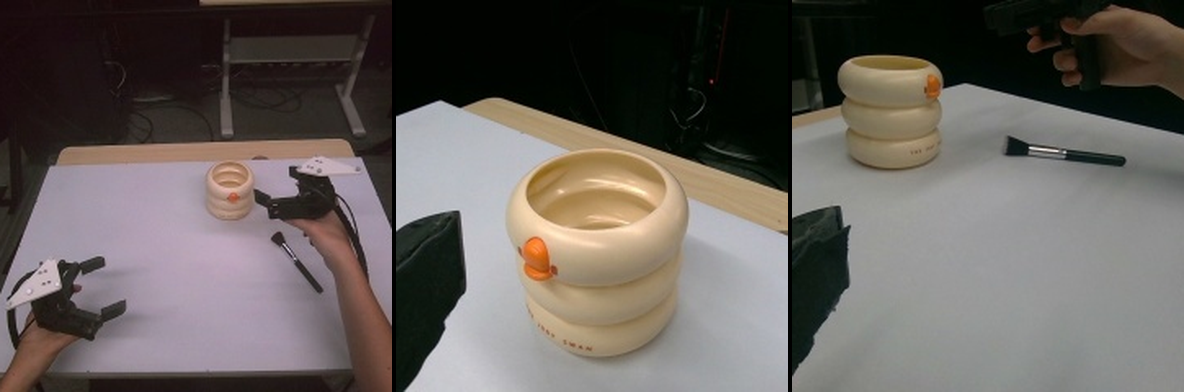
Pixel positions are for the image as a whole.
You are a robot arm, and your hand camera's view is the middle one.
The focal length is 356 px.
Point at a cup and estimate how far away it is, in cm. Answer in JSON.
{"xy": [599, 245], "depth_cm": 16.7}
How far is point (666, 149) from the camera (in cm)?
153.6
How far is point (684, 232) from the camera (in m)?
0.189
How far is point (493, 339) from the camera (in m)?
0.231
